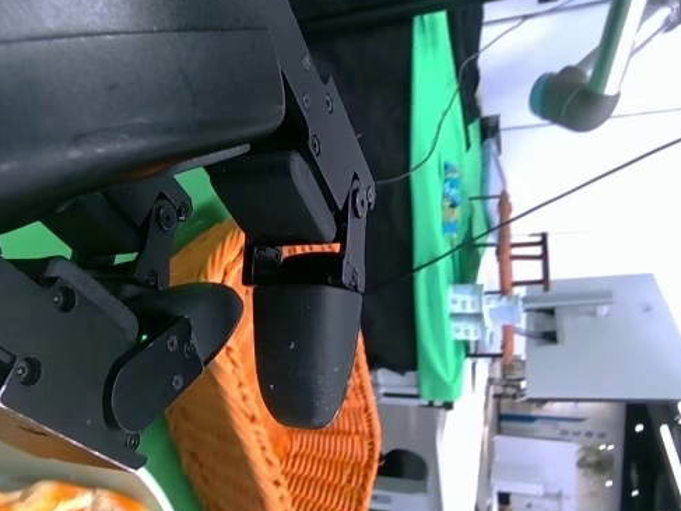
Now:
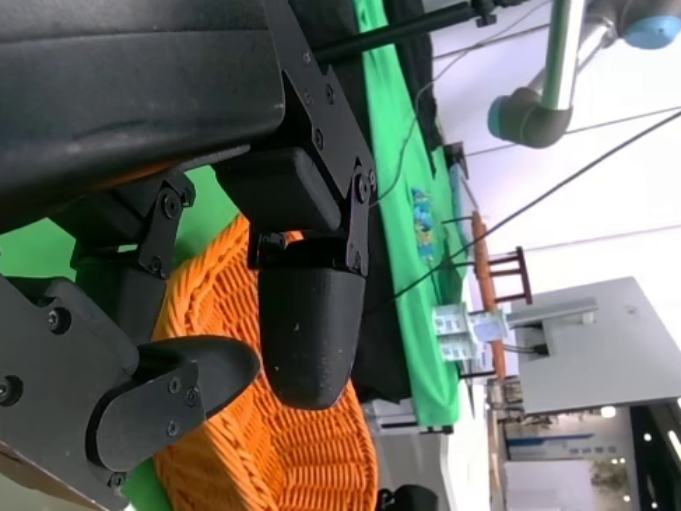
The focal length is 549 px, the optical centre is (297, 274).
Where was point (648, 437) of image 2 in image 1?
[639, 428]
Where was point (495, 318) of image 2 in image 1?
[511, 303]
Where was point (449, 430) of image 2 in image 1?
[449, 406]
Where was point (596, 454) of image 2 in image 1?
[585, 438]
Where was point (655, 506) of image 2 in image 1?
[635, 493]
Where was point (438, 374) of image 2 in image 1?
[446, 351]
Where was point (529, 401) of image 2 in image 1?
[531, 386]
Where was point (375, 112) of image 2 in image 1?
[418, 81]
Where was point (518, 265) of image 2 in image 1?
[540, 250]
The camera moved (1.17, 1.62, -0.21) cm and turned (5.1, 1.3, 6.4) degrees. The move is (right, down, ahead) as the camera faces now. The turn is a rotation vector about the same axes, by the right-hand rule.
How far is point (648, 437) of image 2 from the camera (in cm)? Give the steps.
Match in image 1: (639, 428)
Lens distortion: small
Corrected for the turn = (639, 428) rotated by (-5.1, -1.3, -6.4) degrees = (648, 440)
Shift in y = 440 - 437 = 3 px, too small to triangulate
Estimated depth: about 447.3 cm
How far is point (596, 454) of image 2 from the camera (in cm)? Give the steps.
Match in image 1: (585, 438)
Lens distortion: small
Corrected for the turn = (585, 438) rotated by (-5.1, -1.3, -6.4) degrees = (597, 457)
Shift in y = 457 - 454 = 3 px, too small to triangulate
Estimated depth: about 446.4 cm
